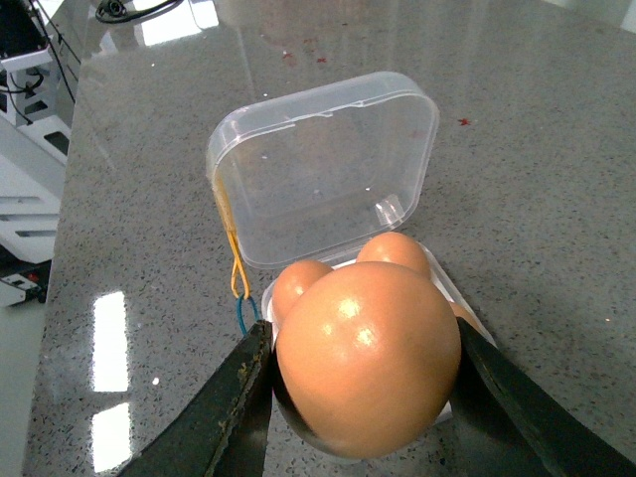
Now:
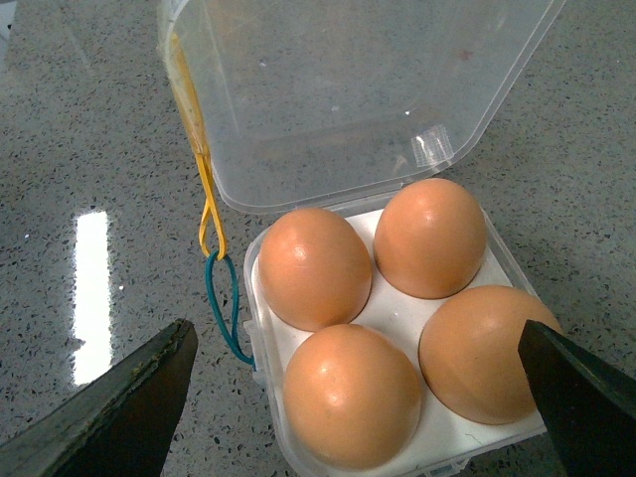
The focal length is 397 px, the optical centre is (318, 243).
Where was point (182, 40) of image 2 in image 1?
[220, 171]
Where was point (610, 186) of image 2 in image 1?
[539, 225]
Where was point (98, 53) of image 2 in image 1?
[137, 160]
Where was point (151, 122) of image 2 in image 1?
[182, 210]
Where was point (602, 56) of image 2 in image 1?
[529, 125]
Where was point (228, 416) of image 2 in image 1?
hidden
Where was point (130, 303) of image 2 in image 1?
[177, 346]
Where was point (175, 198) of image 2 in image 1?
[204, 265]
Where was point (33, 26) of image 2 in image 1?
[85, 145]
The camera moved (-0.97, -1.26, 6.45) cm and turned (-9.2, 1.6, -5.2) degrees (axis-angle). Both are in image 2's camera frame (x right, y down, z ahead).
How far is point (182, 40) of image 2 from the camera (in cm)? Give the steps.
Match in image 1: (220, 171)
Lens distortion: small
Without the rotation = (220, 171) rotated by (9.2, -1.6, 5.2) degrees = (214, 92)
Shift in y = 92 − 40 = 52 px
Pixels from centre = 92 − 243 = -151 px
Depth = (focal length × move down − pixels from centre × move ahead) / shift = (397 × (-1.26) − (-151) × 6.45) / 52 = (-500.22 − (-973.95)) / 52 = 473.73 / 52 = 9.1 cm
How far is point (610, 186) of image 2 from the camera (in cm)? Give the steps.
Match in image 1: (539, 225)
Lens distortion: small
Without the rotation = (539, 225) rotated by (9.2, -1.6, 5.2) degrees = (532, 181)
Shift in x = 532 − 610 = -78 px
Pixels from centre = 532 − 318 = 214 px
Depth = (focal length × move right − pixels from centre × move ahead) / shift = (397 × (-0.97) − 214 × 6.45) / (-78) = (-385.09 − 1380.3) / (-78) = -1765.39 / (-78) = 22.6 cm
